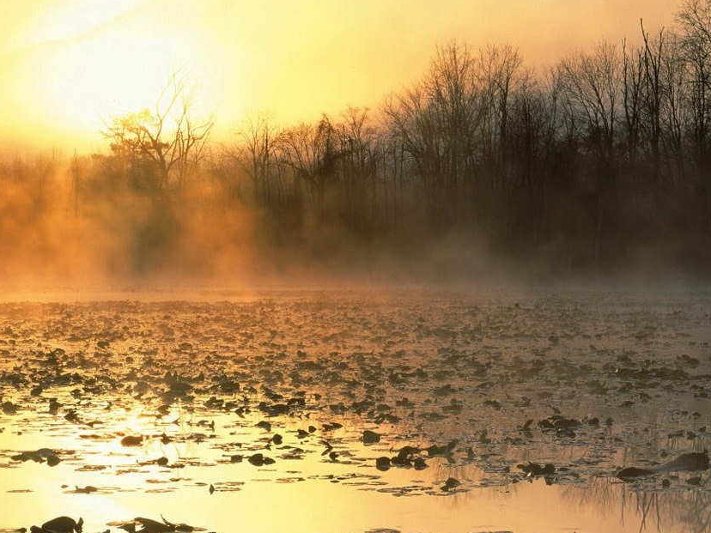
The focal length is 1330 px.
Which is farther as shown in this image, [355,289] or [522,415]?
[355,289]

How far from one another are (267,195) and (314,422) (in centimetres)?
5990

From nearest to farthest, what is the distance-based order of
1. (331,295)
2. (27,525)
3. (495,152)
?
(27,525) < (331,295) < (495,152)

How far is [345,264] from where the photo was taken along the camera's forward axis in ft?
208

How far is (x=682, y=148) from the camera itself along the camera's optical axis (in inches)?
2327

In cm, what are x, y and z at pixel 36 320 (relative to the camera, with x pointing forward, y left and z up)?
(3083, 712, -122)

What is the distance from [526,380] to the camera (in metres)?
17.1

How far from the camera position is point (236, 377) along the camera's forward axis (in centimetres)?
1755

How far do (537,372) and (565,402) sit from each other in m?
3.16

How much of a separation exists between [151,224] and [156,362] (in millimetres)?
47537

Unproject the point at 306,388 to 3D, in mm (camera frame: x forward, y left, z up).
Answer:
(16278, 578, -1482)

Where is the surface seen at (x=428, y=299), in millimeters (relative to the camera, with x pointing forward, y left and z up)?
(41664, -2284, -1026)

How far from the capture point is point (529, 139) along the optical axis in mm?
63591

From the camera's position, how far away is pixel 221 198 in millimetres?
71572

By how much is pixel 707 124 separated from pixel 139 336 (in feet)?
128

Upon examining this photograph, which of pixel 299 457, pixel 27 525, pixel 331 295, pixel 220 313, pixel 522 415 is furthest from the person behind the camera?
pixel 331 295

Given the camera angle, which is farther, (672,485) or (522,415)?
(522,415)

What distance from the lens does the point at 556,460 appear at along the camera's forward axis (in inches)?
427

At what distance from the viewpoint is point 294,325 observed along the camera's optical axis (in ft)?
93.1

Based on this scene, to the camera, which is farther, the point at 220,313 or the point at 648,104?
the point at 648,104

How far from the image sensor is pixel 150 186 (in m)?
71.1

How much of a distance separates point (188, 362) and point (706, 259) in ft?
122

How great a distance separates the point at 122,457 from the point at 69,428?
1924 mm
